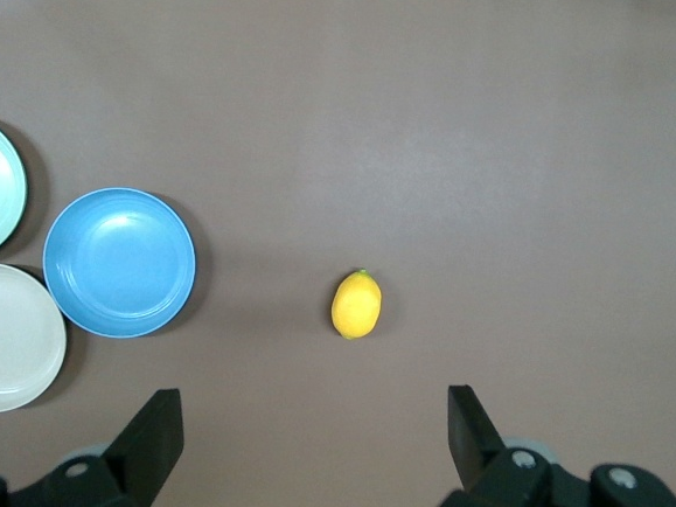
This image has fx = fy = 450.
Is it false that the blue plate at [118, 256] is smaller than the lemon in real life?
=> yes
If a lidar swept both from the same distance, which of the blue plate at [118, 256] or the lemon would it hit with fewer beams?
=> the lemon
